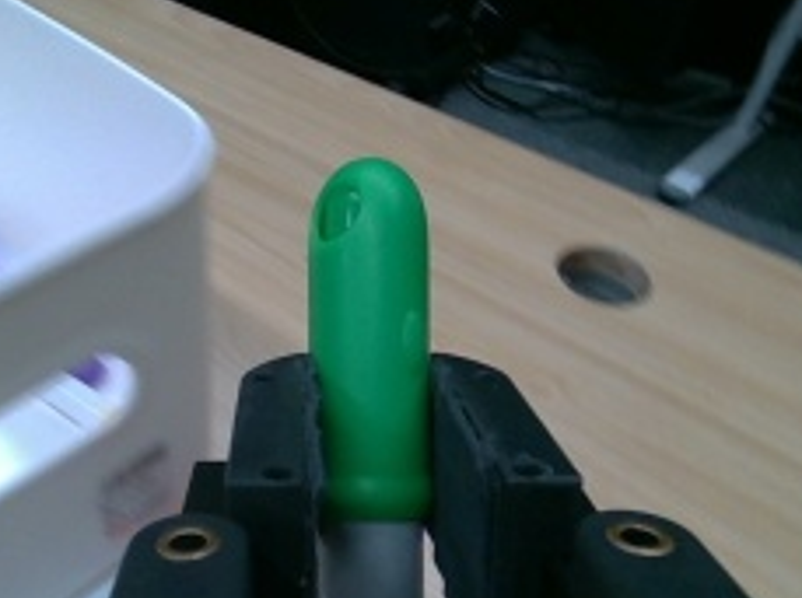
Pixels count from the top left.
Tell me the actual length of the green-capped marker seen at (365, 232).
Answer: Around 46mm.
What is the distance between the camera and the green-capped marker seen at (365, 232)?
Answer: Around 96mm.
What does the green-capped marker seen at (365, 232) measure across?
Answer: Around 15mm.
